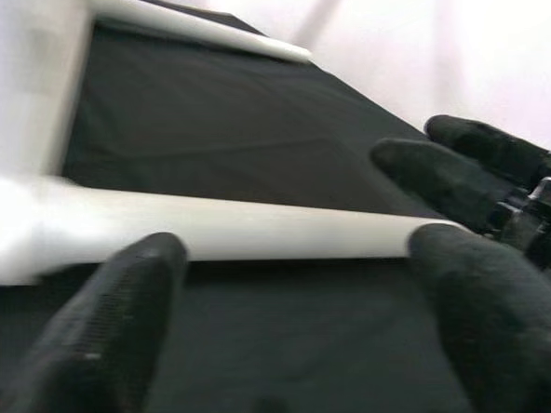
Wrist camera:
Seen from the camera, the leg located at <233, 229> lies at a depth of 197 millimetres.
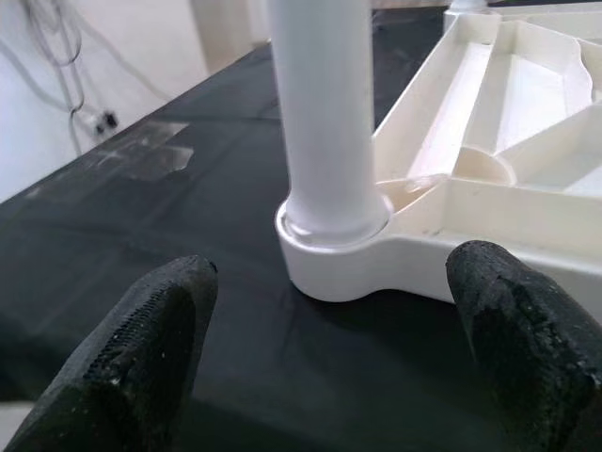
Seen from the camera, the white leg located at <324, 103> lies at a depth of 165 millimetres.
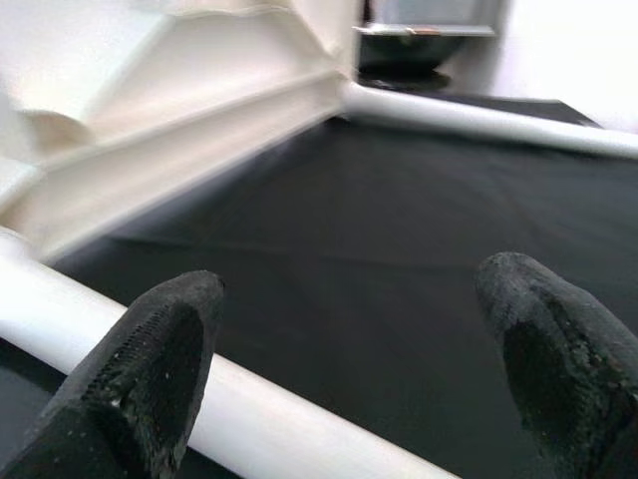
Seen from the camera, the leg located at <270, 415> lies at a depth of 172 millimetres.
